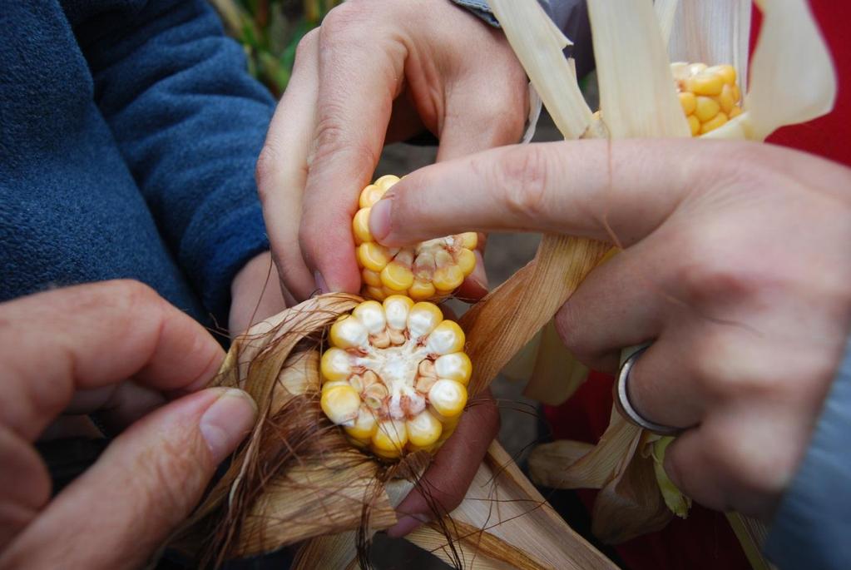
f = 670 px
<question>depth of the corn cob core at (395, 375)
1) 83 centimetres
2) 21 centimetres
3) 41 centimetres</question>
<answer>2</answer>
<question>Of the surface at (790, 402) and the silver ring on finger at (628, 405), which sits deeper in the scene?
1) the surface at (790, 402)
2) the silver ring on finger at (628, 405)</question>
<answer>2</answer>
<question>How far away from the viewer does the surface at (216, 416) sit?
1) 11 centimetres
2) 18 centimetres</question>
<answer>2</answer>
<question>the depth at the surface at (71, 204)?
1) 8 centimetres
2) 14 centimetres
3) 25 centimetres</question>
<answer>3</answer>
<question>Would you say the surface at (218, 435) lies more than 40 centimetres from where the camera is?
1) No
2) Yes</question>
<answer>1</answer>
